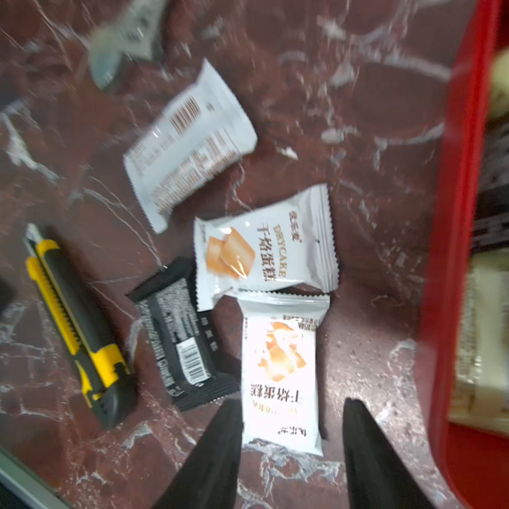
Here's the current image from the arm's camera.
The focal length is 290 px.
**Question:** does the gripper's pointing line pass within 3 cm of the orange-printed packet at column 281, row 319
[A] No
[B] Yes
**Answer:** [B] Yes

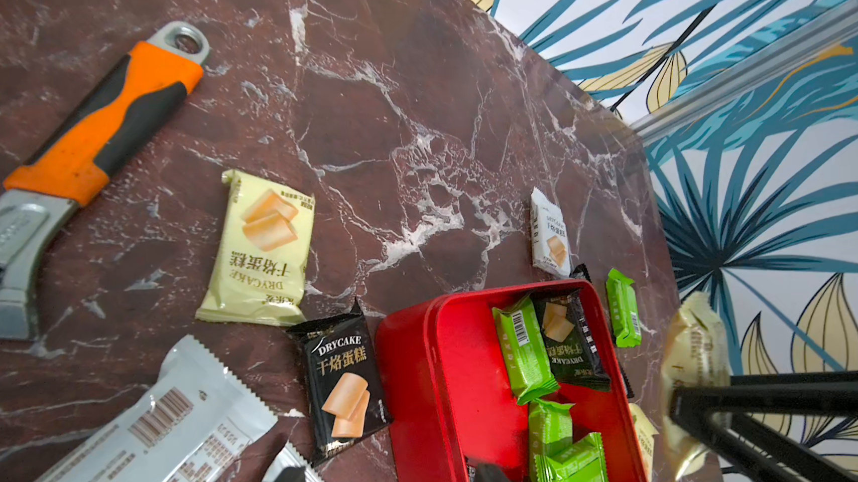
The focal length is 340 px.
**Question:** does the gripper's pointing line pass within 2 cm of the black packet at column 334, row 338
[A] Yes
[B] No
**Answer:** [B] No

